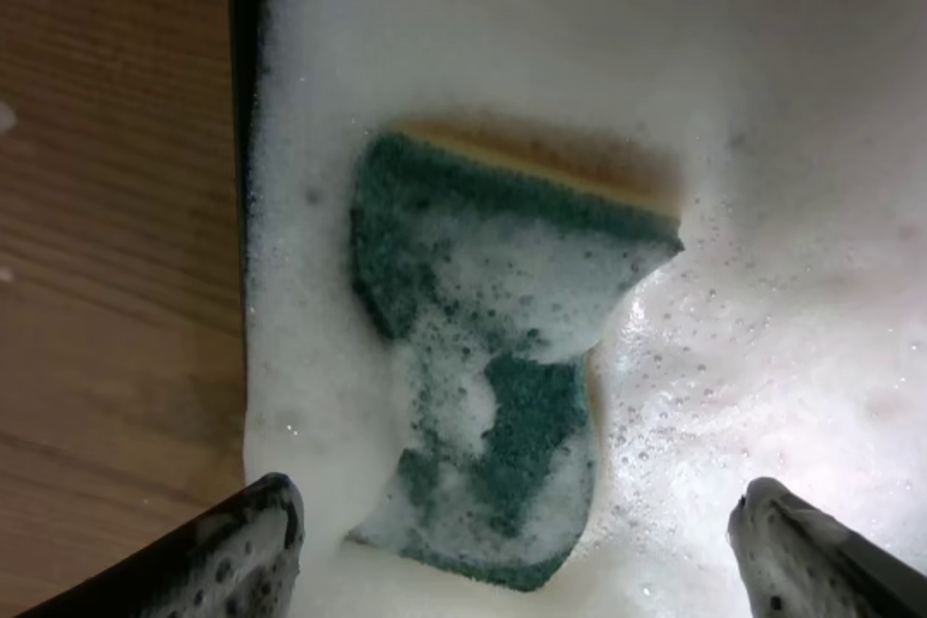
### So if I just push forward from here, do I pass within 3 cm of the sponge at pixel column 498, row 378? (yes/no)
yes

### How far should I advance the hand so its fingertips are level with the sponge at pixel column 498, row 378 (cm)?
Close to 6.2 cm.

